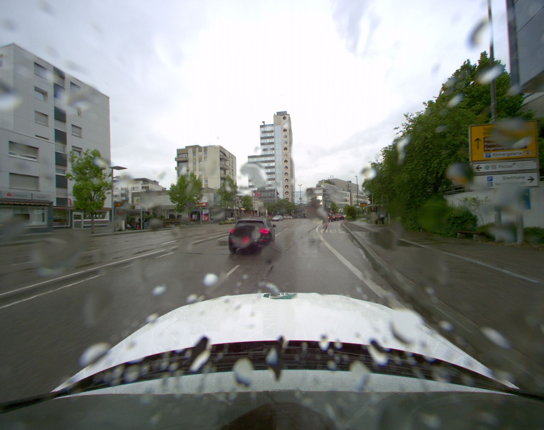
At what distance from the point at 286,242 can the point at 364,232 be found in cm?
884

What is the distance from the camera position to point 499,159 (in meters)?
8.64

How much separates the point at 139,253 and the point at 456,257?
11.4m

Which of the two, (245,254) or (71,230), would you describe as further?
(71,230)

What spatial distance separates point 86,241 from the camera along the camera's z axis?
12.5m

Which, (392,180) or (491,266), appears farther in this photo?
(392,180)

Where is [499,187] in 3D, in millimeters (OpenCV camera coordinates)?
(9808, -1166, 8642)

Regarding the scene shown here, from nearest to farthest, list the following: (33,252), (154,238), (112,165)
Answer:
1. (33,252)
2. (154,238)
3. (112,165)

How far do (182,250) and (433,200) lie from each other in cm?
1764

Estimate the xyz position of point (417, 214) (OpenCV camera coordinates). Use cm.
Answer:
(1157, -6, 1614)

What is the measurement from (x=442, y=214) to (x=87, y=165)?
98.3 feet

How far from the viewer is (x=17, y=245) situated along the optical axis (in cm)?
1102

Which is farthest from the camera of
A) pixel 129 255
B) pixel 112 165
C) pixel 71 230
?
pixel 71 230

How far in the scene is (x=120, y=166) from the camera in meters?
19.7

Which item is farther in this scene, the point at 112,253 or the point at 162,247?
the point at 162,247

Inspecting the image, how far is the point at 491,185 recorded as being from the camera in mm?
8714

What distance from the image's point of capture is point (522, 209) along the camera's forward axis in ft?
27.9

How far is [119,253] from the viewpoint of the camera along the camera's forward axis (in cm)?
857

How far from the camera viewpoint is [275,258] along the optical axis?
735cm

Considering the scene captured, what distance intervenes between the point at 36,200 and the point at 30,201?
0.42 meters

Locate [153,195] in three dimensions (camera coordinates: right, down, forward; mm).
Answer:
(-28568, -4572, 51099)

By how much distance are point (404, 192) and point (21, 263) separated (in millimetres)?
21274

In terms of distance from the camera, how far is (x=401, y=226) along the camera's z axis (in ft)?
61.3
